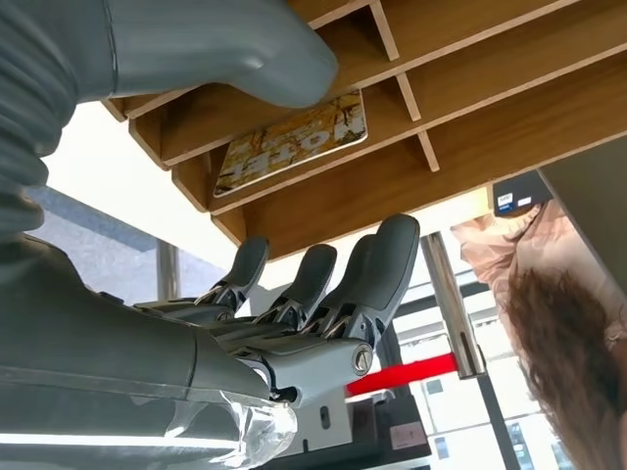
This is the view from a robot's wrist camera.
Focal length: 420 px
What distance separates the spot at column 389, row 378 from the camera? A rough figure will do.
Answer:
It's roughly 100 centimetres from the lens.
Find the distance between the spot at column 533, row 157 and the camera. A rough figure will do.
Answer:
Roughly 17 centimetres from the viewpoint.
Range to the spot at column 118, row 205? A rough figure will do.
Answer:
Roughly 37 centimetres from the viewpoint.
